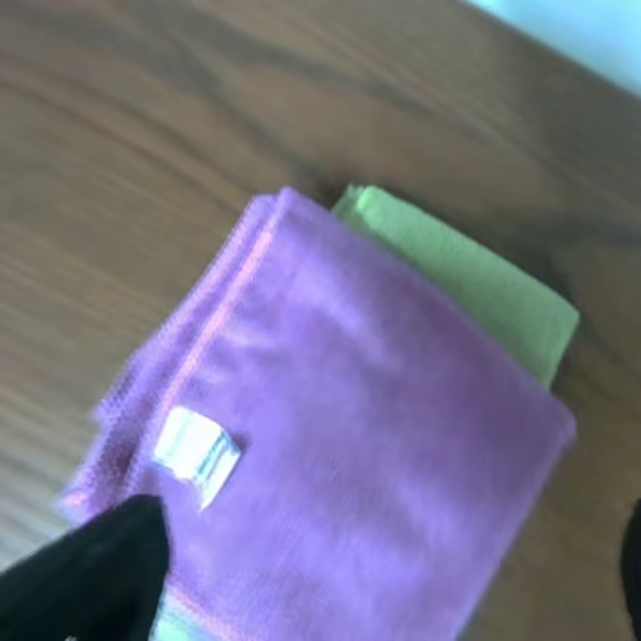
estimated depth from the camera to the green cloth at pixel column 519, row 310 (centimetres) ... 25.5
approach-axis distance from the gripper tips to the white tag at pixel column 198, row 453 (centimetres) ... 9.6
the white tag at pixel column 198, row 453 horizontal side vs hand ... left
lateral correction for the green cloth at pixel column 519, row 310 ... right
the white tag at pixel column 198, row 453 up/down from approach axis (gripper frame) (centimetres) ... down by 6.2
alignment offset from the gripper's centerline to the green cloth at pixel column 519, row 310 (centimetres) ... right by 5.7, down by 3.6
